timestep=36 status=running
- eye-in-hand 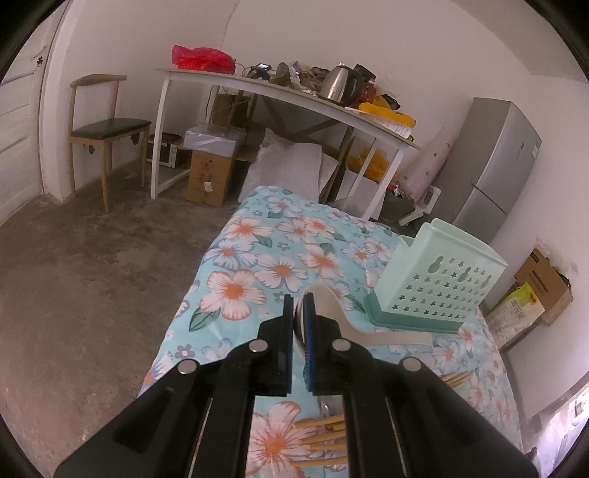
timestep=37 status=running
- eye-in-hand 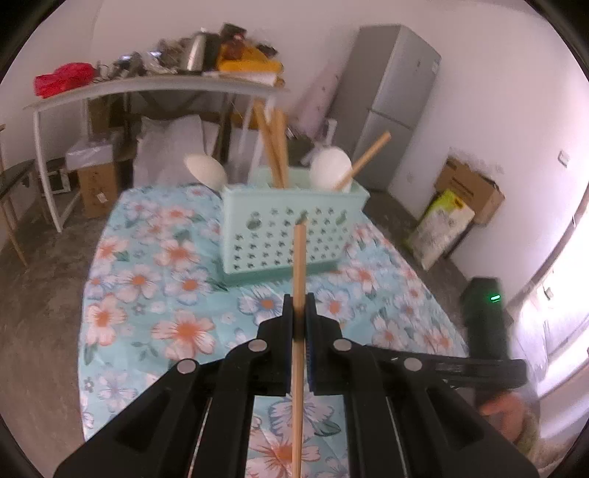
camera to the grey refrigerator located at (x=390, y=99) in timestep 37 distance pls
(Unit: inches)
57.2 in
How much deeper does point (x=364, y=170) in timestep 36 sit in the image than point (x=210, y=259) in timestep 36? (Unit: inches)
42.1 in
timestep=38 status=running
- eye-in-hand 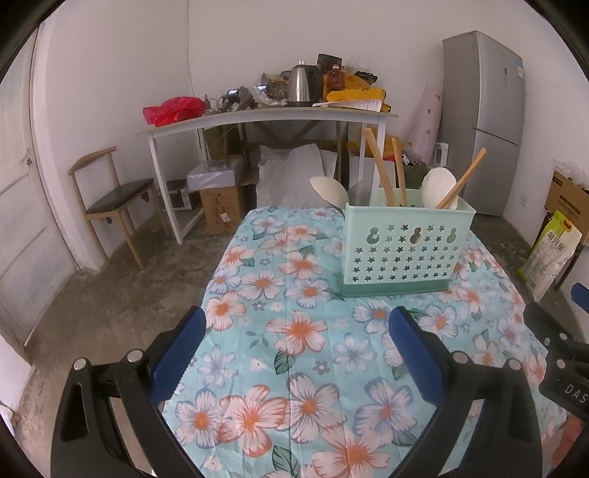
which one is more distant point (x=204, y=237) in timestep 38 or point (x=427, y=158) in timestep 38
Point (x=427, y=158) in timestep 38
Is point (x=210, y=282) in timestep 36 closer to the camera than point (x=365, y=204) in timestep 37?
Yes
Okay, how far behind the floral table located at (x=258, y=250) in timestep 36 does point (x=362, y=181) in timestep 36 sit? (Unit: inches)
53.9 in
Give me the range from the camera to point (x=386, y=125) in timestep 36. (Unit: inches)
28.1 in
